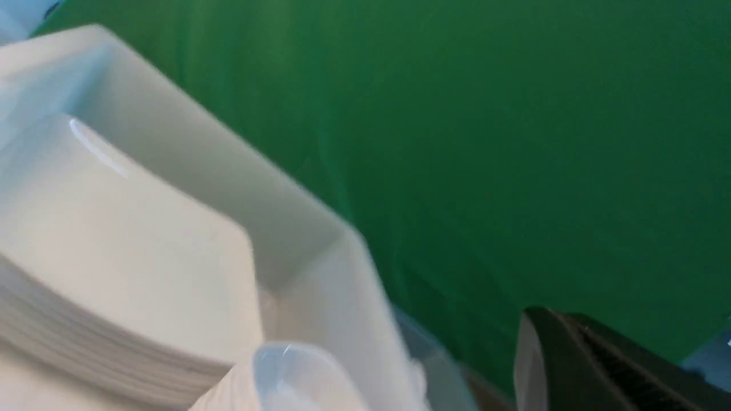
**At what distance from the camera does the point at x=176, y=290 appear? Use a full sentence.**
From where the picture was taken, the point at x=176, y=290 is about 398 mm away.

**Is the point at x=316, y=124 nearer to the camera than the point at x=169, y=326, or the other way round? Use a full sentence.**
From the camera's viewpoint, the closer of the point at x=169, y=326 and the point at x=316, y=124 is the point at x=169, y=326.

**How far off is the point at x=503, y=166 from whoever took this picture? Use a full sentence.**
The distance between the lens and the point at x=503, y=166 is 652 mm.

**What's the distance to the point at x=545, y=133 from the camera position? Use a full sentence.**
The estimated depth of the point at x=545, y=133 from the camera is 637 mm.

**what is distance of the point at x=565, y=147 to the camera
Use a full sentence.**
Relative to the camera, the point at x=565, y=147 sits at a depth of 642 mm.

**what is distance of the point at x=212, y=370 to the camera
Use a full sentence.**
The depth of the point at x=212, y=370 is 349 mm.

**Length of the straight line joining the point at x=565, y=147 and the point at x=316, y=124? Use a full sentence.**
As the crow flies, the point at x=565, y=147 to the point at x=316, y=124 is 311 mm.

